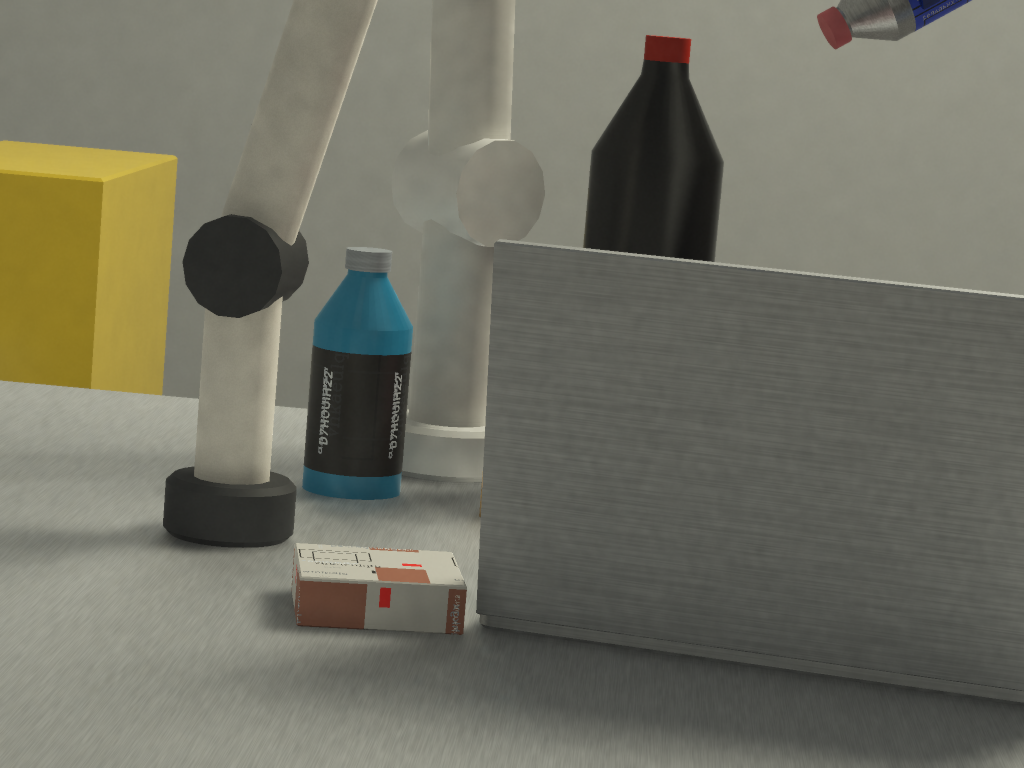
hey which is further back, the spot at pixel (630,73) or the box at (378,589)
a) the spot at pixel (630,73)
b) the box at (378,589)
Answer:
a
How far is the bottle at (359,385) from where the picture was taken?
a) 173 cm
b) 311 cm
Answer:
a
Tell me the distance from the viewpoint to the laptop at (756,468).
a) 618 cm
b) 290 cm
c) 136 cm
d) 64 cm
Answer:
c
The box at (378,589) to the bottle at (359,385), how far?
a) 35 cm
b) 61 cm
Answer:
a
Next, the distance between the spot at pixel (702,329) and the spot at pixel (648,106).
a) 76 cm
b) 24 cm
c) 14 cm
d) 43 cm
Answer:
d
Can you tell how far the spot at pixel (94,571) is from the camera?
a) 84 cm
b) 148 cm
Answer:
b
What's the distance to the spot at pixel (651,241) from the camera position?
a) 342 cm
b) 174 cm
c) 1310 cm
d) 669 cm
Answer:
b
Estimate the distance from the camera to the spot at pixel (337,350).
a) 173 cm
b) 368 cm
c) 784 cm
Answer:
a
